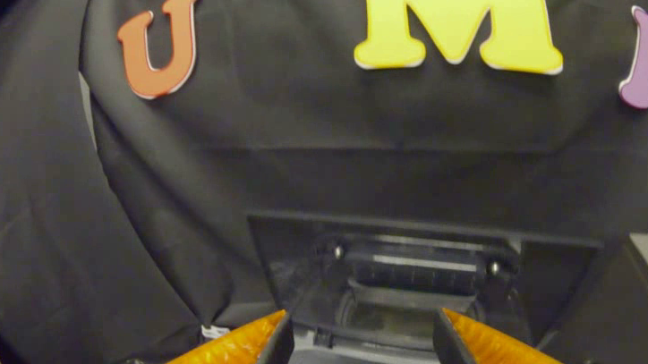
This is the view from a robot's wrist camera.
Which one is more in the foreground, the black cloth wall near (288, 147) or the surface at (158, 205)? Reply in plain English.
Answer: Of the black cloth wall near (288, 147) and the surface at (158, 205), the camera is closer to the black cloth wall near (288, 147).
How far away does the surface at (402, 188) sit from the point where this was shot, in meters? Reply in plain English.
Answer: From the lens, the surface at (402, 188) is about 0.548 m away.
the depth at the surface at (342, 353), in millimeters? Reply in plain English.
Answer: From the viewpoint of this photo, the surface at (342, 353) is 315 mm away.
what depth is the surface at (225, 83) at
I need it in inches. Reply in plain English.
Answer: The surface at (225, 83) appears at a camera distance of 20.8 in.
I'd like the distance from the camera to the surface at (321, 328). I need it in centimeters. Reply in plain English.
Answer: The depth of the surface at (321, 328) is 32.9 cm.
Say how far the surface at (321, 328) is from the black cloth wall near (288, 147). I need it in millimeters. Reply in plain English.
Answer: The surface at (321, 328) and the black cloth wall near (288, 147) are 386 mm apart.
